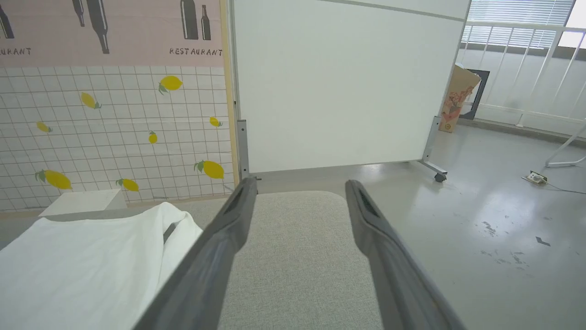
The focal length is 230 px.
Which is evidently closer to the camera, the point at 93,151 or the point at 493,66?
the point at 93,151

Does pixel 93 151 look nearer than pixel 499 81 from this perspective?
Yes

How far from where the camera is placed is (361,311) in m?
0.294

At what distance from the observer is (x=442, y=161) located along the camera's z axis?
63.68 inches

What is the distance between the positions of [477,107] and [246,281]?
339.4 centimetres

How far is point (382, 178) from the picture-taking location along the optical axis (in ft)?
4.494

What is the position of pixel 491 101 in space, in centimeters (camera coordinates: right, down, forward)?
(234.0, -74.6, 256.8)

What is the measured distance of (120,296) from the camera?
28.3 centimetres

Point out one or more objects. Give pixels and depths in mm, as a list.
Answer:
- garment [82,270]: 314 mm

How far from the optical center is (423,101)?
1.283 meters

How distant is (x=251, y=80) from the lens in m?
1.017

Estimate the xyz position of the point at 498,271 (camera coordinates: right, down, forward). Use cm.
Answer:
(72.7, 37.6, 75.9)

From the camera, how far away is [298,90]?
3.572 ft

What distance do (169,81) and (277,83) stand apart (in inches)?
18.09

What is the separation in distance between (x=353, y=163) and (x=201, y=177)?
33.45 inches

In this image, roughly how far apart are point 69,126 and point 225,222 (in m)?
1.063

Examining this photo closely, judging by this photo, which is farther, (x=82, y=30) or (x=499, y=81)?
(x=499, y=81)

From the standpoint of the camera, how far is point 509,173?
56.80 inches
